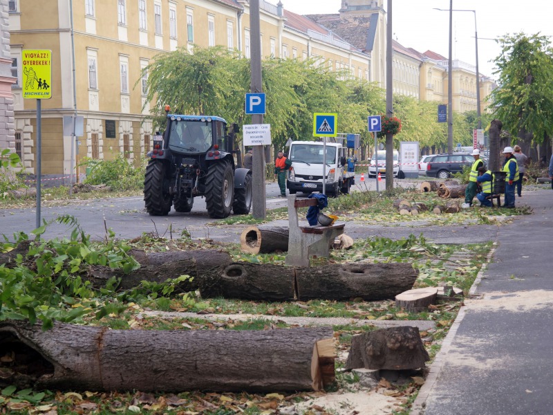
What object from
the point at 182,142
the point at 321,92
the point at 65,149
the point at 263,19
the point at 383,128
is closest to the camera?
the point at 182,142

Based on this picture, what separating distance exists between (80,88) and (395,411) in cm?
3938

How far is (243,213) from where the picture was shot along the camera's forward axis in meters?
22.2

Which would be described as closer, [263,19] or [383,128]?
[383,128]

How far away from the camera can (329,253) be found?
1227 cm

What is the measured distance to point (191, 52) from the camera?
54344mm

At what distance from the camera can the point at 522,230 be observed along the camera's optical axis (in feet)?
53.7

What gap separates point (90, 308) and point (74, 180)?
33.3m

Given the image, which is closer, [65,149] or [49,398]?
[49,398]

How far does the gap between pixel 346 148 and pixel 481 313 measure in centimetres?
2669

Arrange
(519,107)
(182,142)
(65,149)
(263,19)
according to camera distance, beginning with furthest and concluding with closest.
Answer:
(263,19)
(65,149)
(519,107)
(182,142)

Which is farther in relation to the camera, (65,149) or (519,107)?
(65,149)

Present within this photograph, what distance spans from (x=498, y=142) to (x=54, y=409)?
29.3 m

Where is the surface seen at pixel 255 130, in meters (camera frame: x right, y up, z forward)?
(-0.46, 1.68, 19.16)

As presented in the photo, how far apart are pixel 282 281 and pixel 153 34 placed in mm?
43342

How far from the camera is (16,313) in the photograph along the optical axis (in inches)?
237

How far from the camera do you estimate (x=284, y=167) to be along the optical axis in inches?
1195

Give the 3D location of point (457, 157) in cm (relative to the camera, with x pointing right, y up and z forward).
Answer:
(1007, 279, 4900)

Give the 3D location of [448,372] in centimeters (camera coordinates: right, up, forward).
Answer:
(119, -114, 608)

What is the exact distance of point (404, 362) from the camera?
600cm

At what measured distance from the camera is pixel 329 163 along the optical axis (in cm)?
3098

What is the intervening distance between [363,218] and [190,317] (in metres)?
12.4

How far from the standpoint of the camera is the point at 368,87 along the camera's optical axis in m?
68.4
